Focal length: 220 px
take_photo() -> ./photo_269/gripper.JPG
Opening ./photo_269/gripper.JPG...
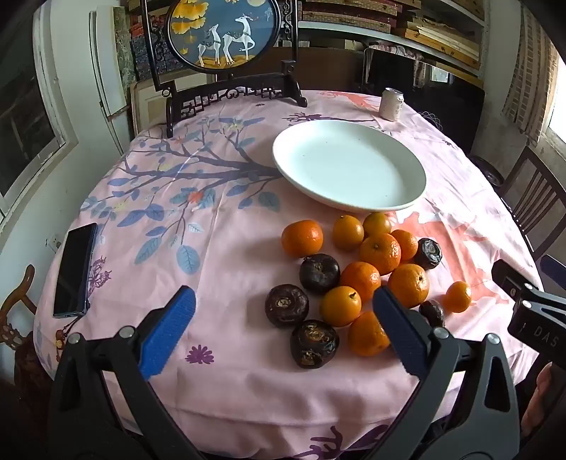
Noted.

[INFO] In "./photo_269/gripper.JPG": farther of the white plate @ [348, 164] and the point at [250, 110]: The point at [250, 110]
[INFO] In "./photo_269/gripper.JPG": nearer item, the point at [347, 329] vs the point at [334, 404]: The point at [334, 404]
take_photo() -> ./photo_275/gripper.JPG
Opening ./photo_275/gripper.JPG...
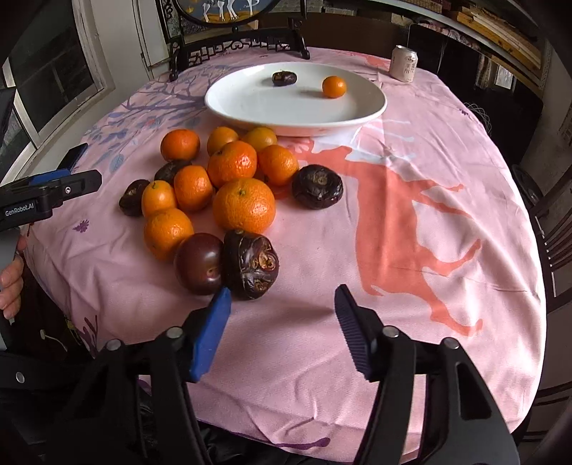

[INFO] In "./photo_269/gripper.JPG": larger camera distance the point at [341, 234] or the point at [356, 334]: The point at [341, 234]
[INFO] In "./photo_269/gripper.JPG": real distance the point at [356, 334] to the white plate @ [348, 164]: 27 centimeters
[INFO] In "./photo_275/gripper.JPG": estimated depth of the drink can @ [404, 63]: 33 centimeters
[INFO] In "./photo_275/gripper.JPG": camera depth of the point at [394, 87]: 32 centimeters
